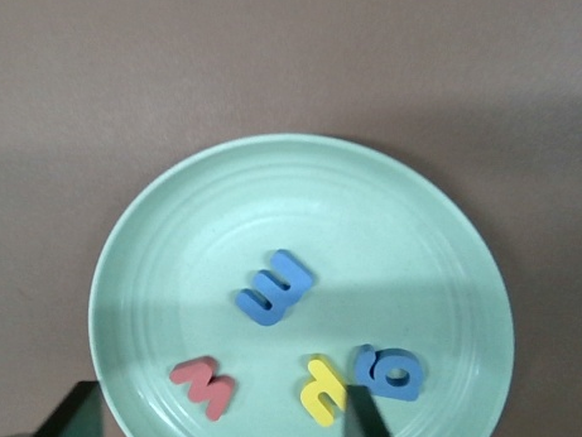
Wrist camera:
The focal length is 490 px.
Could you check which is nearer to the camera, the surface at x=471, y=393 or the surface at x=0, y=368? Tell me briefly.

Going with the surface at x=471, y=393.

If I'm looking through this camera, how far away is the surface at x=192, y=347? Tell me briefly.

About 257 mm.

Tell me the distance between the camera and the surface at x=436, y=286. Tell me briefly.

It's about 235 mm away.

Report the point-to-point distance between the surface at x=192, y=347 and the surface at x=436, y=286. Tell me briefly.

I'd say 128 mm.

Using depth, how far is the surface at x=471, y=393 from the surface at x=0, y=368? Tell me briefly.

I'd say 263 mm.

